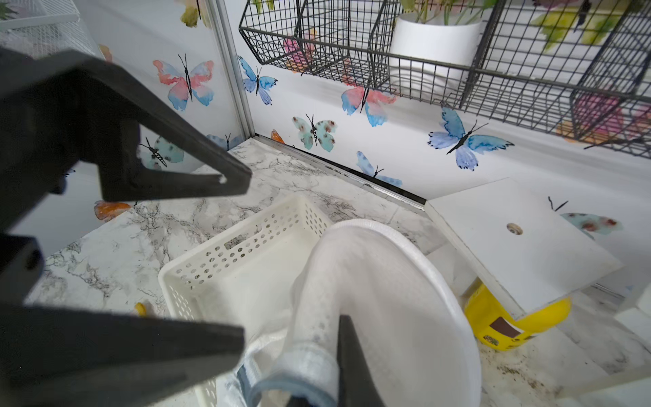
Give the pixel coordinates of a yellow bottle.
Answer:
(511, 316)

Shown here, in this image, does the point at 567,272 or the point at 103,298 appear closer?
the point at 567,272

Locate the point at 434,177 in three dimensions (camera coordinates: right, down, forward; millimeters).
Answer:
(239, -50, 509)

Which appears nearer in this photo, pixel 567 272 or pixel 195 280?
pixel 567 272

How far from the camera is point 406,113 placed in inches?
18.58

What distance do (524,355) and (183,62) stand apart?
0.850 m

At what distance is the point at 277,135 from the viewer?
2.377 feet

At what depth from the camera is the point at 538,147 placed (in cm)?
37.0

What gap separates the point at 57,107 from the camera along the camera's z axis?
80 millimetres

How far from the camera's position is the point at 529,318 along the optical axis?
0.250 m

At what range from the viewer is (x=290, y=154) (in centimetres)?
67.0

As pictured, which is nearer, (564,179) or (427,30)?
(427,30)

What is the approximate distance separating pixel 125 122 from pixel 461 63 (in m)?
0.274

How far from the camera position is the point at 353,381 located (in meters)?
0.064

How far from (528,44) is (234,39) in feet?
2.072

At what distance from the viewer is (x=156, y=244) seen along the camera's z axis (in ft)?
1.503

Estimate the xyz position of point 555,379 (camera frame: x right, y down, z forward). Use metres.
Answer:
(0.299, 0.216, 0.297)

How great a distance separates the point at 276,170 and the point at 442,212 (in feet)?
1.450
